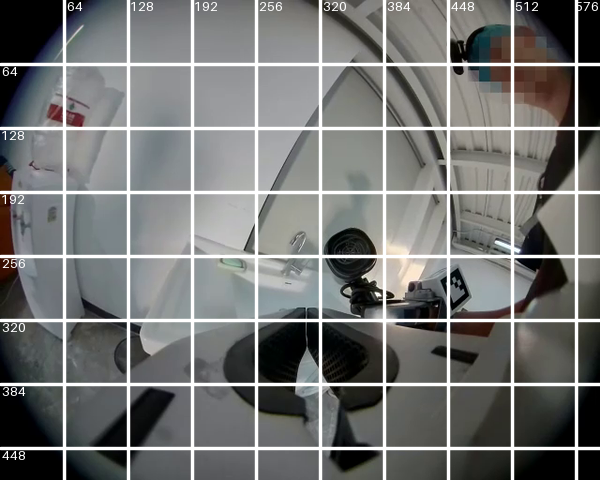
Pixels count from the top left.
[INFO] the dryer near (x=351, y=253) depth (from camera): 19.5 cm
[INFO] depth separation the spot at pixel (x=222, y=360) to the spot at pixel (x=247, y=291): 46.8 cm
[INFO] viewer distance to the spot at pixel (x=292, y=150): 75.0 cm
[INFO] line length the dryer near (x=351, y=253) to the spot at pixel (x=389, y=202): 146.9 cm
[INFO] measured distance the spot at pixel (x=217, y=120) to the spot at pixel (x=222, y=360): 76.0 cm
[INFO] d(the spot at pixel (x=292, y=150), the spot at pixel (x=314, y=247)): 66.9 cm
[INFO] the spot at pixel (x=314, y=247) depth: 103.6 cm
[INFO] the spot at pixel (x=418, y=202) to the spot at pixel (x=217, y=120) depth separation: 102.6 cm
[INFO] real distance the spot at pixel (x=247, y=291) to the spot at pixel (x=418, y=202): 206.0 cm
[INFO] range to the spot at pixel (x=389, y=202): 132.0 cm
